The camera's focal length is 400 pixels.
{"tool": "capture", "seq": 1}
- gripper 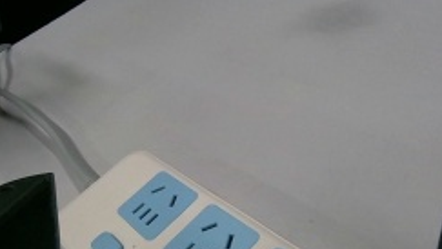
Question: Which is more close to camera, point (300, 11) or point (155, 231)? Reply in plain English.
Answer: Point (155, 231) is the nearer one.

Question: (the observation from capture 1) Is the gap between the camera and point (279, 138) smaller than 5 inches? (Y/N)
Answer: N

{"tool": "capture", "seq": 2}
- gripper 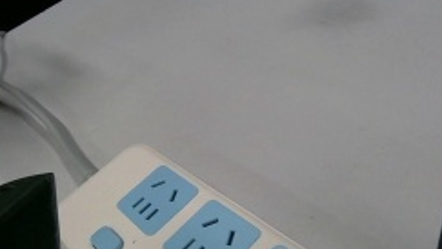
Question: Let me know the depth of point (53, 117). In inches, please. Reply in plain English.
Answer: The camera is 13.6 inches from point (53, 117).

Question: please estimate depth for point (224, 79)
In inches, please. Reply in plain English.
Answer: It's 12.4 inches away.

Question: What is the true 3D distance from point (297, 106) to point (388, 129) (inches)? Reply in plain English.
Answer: 2.4 inches

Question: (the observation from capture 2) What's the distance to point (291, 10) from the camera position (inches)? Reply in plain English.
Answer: It's about 14.4 inches away.

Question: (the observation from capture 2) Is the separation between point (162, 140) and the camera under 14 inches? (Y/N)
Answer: Y

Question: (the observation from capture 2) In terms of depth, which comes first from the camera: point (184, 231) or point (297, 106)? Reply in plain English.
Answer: I'd say point (184, 231).

